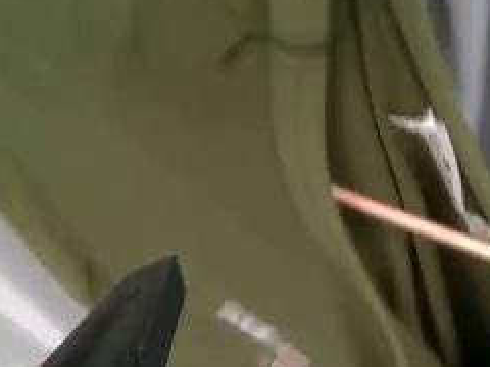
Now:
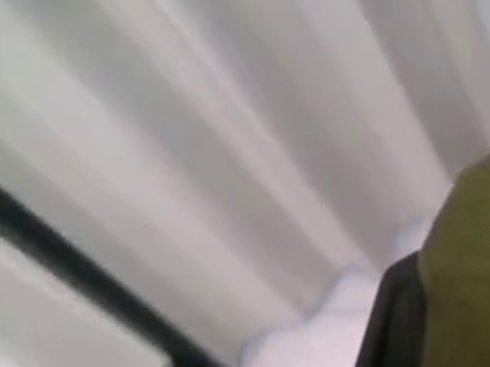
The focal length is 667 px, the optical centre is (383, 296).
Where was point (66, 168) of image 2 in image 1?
out of view
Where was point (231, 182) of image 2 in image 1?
out of view
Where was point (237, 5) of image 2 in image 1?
out of view
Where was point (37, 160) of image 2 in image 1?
out of view
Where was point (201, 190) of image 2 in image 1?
out of view
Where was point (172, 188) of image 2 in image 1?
out of view
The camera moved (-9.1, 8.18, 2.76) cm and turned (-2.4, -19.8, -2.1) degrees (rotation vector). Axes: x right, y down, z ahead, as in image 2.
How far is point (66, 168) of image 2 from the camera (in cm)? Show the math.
Match in image 1: out of view, so can't triangulate
Depth by eye ≈ 101.3 cm
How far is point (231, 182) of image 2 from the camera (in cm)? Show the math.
Match in image 1: out of view, so can't triangulate
Depth by eye ≈ 116.3 cm
